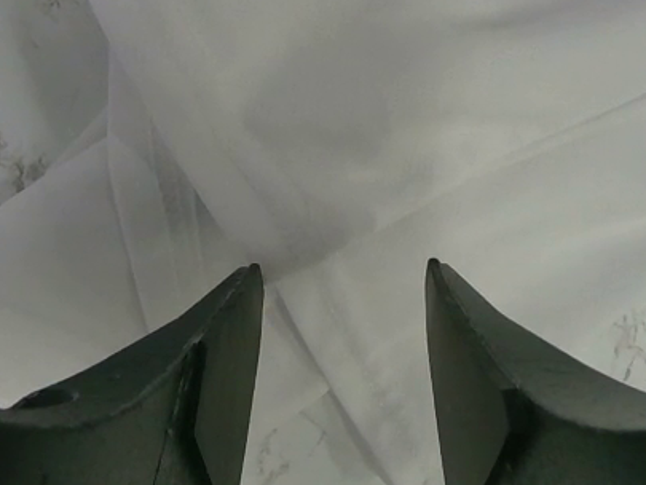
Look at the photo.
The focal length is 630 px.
depth reading for the spot at (x=393, y=203): 18.7 centimeters.
depth at the spot at (x=96, y=72): 16.4 centimeters.
the spot at (x=287, y=251) distance to camera: 18.5 centimeters.
